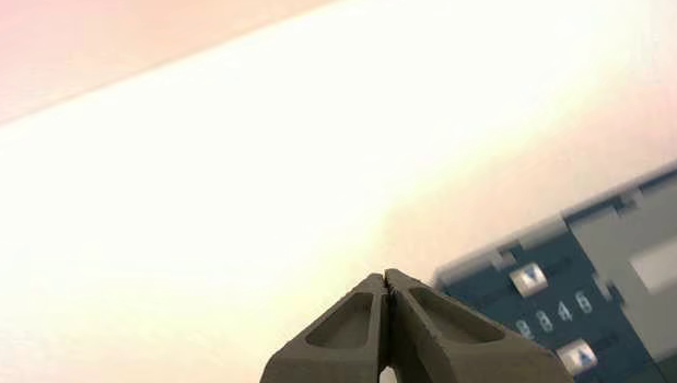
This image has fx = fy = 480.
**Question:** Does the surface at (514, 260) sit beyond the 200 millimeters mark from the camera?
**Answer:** yes

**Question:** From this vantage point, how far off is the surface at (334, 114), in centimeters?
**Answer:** 48.6

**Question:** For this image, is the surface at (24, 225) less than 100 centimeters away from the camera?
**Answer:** yes

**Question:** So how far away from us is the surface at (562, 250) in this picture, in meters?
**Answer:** 0.322

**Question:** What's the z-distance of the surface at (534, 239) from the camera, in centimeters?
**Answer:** 32.7

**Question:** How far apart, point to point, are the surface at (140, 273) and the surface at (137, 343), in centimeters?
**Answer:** 6.3

